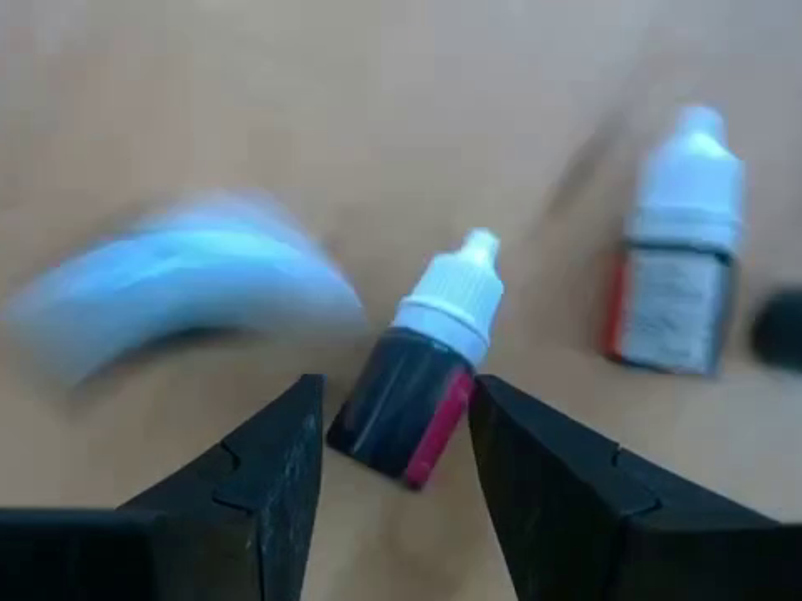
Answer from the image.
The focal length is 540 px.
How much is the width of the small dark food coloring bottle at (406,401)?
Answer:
1.7cm
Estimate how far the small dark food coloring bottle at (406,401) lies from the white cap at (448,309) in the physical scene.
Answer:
1.8cm
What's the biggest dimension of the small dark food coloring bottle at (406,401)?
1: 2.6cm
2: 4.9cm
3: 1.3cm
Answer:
2
